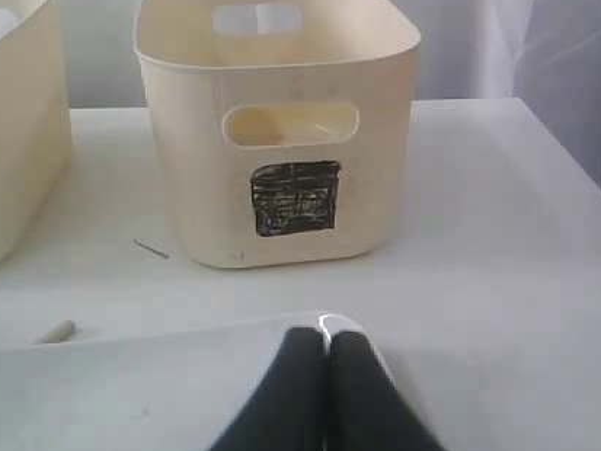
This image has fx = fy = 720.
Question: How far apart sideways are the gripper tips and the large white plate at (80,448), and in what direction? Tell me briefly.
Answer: Estimate: 11 centimetres to the left.

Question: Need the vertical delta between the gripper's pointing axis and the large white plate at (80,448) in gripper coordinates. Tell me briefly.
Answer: About 16 centimetres down.

